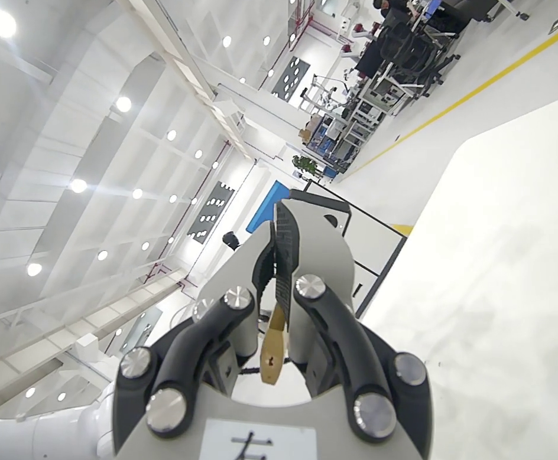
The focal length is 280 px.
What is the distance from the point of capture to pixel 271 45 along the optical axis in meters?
5.89

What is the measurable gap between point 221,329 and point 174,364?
1.5cm

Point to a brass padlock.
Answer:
[273, 356]

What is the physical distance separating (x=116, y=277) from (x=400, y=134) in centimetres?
582.9

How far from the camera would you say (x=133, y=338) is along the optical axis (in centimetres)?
613.1

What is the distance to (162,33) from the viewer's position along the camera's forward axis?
2.97 metres

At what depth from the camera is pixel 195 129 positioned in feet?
18.30

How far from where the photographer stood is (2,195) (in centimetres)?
261.3

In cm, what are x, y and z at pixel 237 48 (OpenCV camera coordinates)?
(-74.2, -333.6, 492.6)

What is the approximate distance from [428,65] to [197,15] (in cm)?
339.2

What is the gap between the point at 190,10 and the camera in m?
3.48

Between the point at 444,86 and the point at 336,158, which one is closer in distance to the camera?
the point at 444,86

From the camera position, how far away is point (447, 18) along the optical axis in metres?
4.21

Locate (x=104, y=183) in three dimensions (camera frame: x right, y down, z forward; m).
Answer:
(-2.624, -0.700, 4.000)

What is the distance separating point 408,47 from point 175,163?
4345 mm

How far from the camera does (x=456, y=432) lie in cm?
24.3

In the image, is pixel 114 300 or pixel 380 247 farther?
pixel 114 300

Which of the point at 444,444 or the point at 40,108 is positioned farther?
the point at 40,108
